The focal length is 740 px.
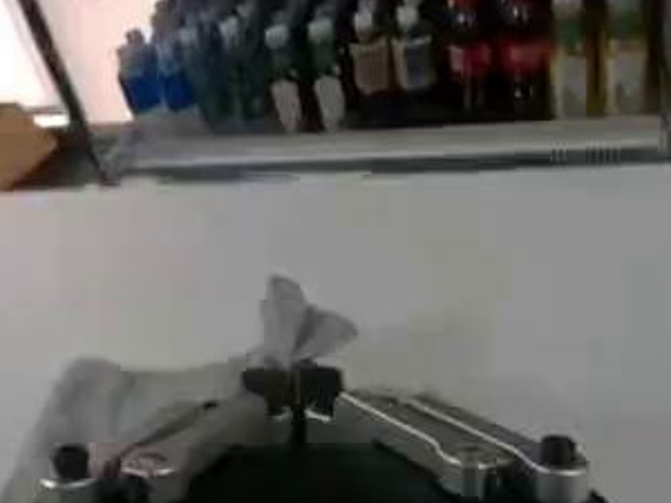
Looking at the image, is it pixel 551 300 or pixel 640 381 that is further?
pixel 551 300

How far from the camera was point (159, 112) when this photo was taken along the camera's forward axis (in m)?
1.311

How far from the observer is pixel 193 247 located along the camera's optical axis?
1.117 ft

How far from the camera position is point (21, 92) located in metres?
2.254

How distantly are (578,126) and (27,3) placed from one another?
0.868m

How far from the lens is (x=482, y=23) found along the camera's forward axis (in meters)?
1.057

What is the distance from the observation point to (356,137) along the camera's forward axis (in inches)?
46.11

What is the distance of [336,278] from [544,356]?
8.9cm

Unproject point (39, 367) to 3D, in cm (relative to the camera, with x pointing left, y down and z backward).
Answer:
(12.2, 4.8, -29.5)

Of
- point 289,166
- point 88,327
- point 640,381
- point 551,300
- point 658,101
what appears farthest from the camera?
point 289,166

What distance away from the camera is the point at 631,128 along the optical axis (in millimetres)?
1048

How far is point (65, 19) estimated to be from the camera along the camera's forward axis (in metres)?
2.018

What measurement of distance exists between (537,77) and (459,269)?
86.4 cm

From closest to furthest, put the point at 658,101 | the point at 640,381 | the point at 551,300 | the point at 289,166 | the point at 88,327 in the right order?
the point at 640,381, the point at 551,300, the point at 88,327, the point at 658,101, the point at 289,166

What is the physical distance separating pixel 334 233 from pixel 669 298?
0.133m

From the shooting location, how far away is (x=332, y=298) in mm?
291

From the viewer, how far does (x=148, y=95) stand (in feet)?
4.258

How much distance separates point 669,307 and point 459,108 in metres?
0.920

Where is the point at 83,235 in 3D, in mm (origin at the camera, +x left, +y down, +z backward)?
(129, -8, -370)

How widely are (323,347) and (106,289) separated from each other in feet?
0.381

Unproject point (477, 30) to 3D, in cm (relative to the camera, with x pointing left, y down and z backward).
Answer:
(-19.8, -31.3, -105.7)
